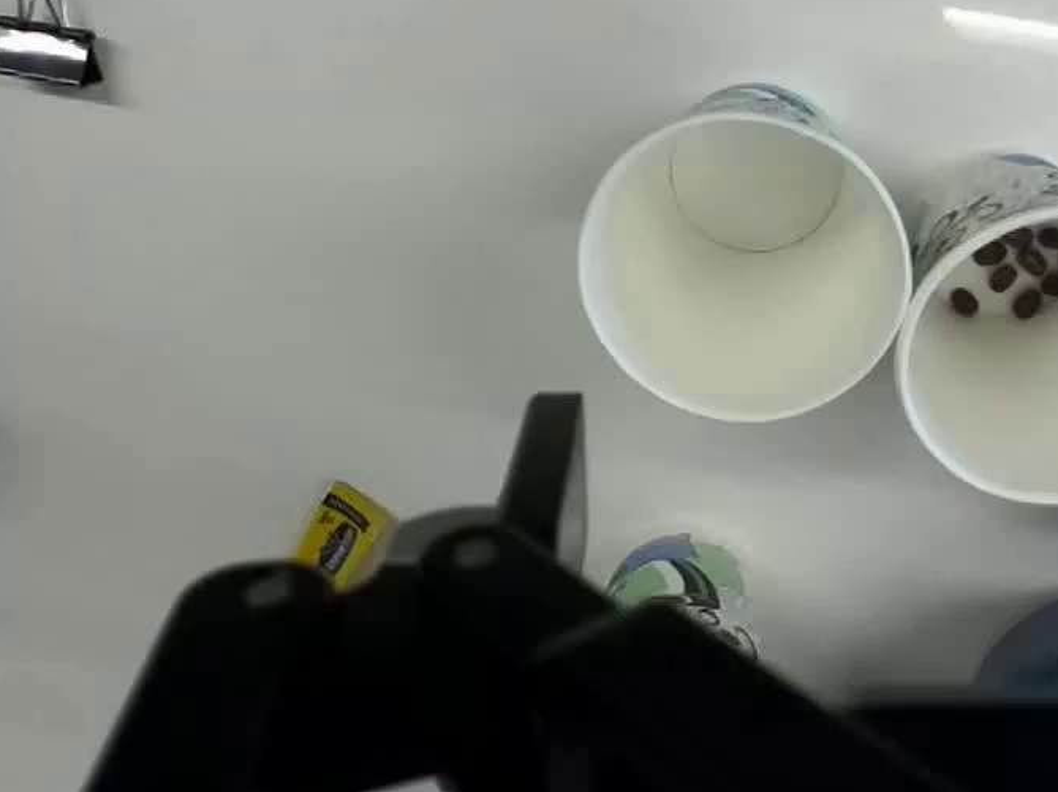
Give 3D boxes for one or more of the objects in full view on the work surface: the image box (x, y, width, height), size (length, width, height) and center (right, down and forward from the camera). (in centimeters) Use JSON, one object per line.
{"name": "white paper cup", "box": [579, 85, 330, 337], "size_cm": [8.8, 6.9, 10.3], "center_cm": [7.0, -4.9, 35.8]}

